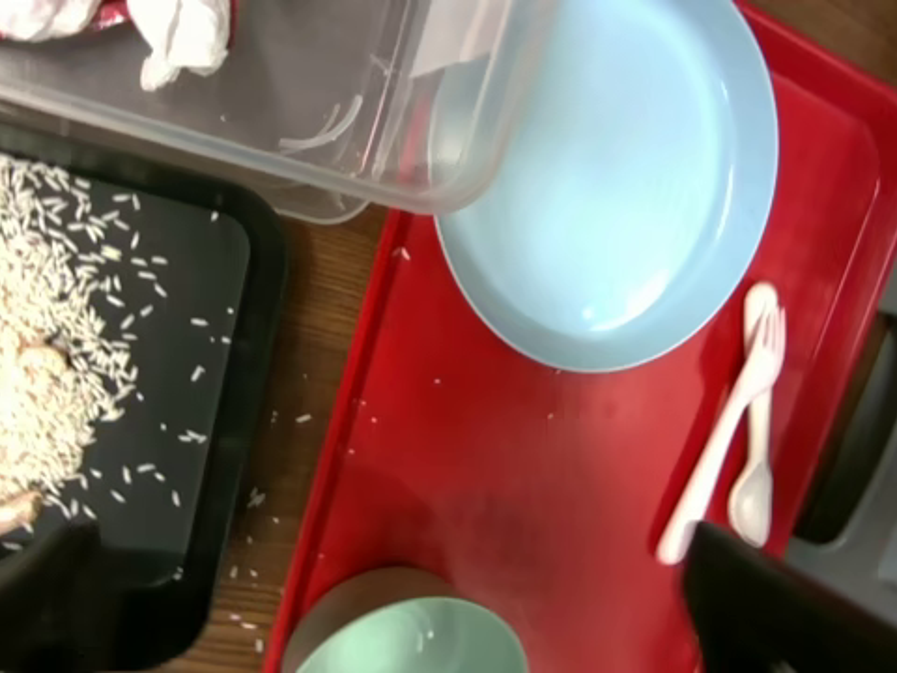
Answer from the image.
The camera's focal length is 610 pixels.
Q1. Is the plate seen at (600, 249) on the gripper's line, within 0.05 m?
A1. No.

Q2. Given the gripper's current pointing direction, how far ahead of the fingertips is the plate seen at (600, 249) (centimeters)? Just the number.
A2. 22

